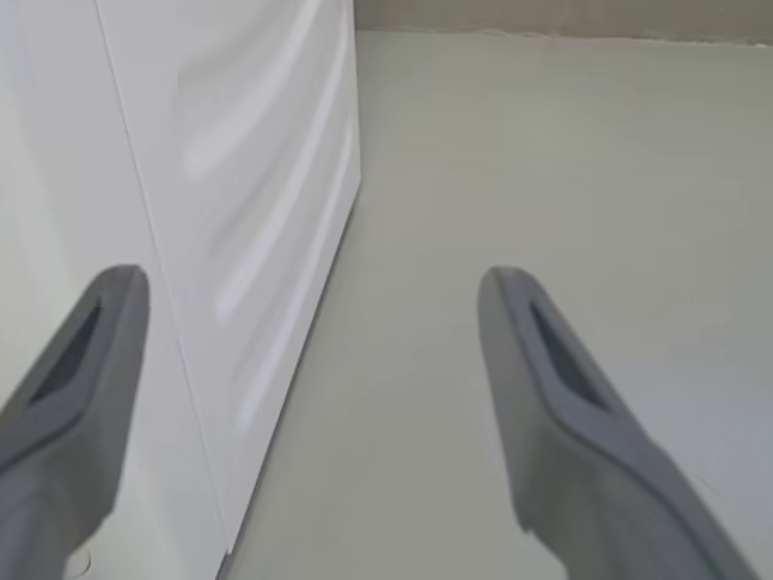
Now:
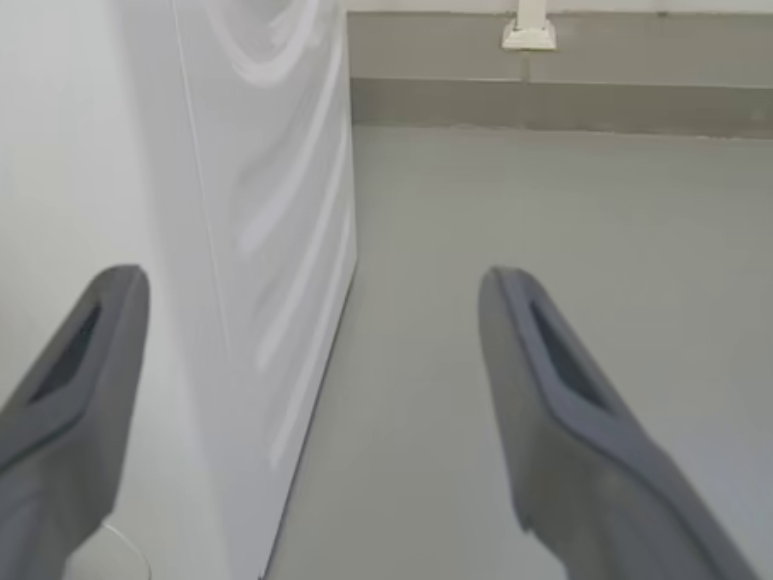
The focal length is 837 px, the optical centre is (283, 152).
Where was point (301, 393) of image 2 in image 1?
[283, 338]
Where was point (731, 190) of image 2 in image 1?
out of view
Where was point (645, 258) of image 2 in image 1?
[693, 184]
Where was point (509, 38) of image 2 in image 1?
out of view
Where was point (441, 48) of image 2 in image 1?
out of view
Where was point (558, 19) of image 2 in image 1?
out of view
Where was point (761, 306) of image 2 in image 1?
out of view
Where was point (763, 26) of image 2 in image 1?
out of view
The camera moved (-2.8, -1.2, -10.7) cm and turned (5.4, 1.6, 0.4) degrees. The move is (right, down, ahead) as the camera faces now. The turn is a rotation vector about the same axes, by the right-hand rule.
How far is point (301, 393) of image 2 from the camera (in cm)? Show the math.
Match in image 1: (283, 338)
Lens distortion: small
Without the rotation = (283, 338) rotated by (-5.4, -1.6, -0.4) degrees = (261, 423)
Shift in x = 261 - 301 = -40 px
Pixels from centre = 261 - 283 = -22 px
Depth = (focal length * move right - pixels from centre * move ahead) / shift = (837 * (-2.8) - (-22) * (-10.7)) / (-40) = (-2343.6 - 235.4) / (-40) = -2579 / (-40) = 64.5 cm
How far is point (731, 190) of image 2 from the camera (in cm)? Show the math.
Match in image 1: out of view, so can't triangulate
Depth by eye ~ 88.8 cm
